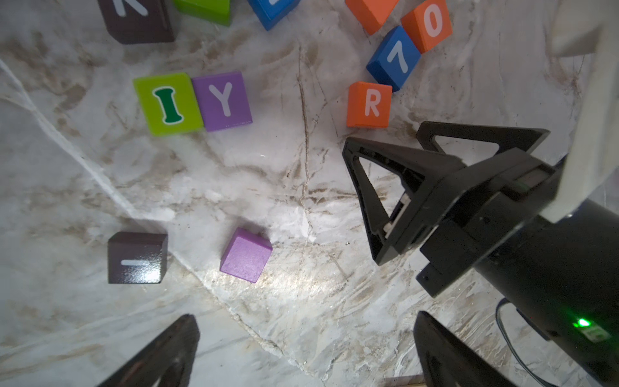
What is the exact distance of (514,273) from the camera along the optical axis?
0.330 feet

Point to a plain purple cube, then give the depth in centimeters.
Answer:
(246, 255), 16.2 centimeters

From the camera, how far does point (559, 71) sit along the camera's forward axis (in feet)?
0.775

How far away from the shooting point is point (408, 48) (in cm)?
16.2

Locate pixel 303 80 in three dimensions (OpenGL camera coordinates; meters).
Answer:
(-0.002, 0.083, -0.160)

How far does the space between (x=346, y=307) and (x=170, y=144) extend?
0.205 meters

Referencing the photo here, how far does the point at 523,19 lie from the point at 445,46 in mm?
94

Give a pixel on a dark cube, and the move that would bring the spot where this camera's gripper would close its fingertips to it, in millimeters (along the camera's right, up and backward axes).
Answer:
(137, 258), offset (-109, 16, -45)

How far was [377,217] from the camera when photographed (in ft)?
0.460

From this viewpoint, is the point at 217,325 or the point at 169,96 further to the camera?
the point at 217,325

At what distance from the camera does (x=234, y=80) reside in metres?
0.133

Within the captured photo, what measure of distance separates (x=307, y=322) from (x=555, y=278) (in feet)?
0.586

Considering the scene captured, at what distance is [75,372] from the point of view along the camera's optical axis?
0.523 ft

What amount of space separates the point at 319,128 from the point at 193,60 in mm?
94

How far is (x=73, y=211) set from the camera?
0.137 metres

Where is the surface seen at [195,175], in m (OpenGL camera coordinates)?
(-0.078, 0.016, -0.153)

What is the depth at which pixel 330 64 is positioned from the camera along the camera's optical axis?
16.3 centimetres

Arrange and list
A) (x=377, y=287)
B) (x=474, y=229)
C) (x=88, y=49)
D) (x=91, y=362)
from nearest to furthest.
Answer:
1. (x=474, y=229)
2. (x=88, y=49)
3. (x=91, y=362)
4. (x=377, y=287)

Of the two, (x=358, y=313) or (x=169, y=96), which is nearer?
(x=169, y=96)
